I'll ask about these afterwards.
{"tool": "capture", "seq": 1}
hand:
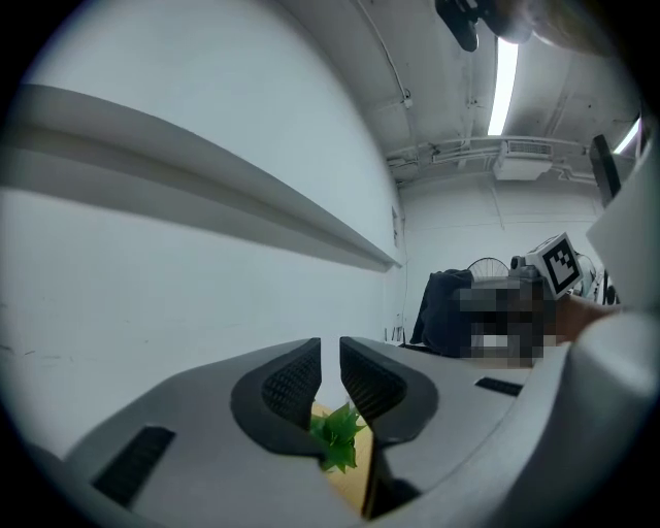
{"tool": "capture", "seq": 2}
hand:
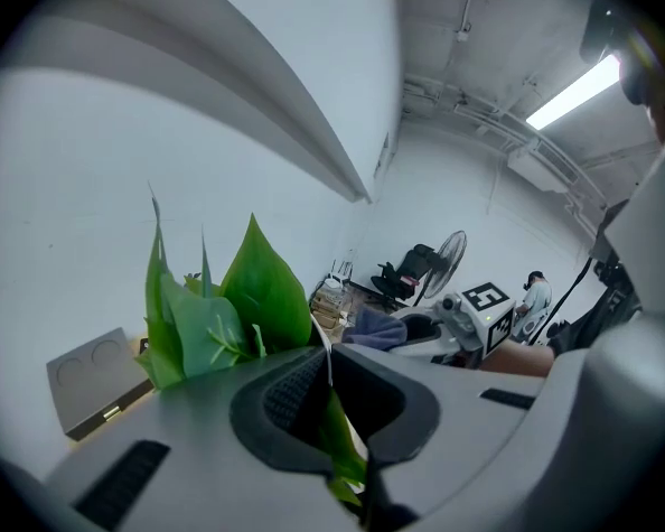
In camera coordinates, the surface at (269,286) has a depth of 10.1 cm.
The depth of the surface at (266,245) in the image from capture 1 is 54.7 cm.
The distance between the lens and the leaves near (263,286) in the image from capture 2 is 10.1 cm.
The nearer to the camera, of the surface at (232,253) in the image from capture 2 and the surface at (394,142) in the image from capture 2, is the surface at (232,253) in the image from capture 2.
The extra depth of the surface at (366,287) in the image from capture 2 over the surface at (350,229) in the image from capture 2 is 41.3 cm.
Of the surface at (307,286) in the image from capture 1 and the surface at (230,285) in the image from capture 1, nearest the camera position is the surface at (230,285) in the image from capture 1.
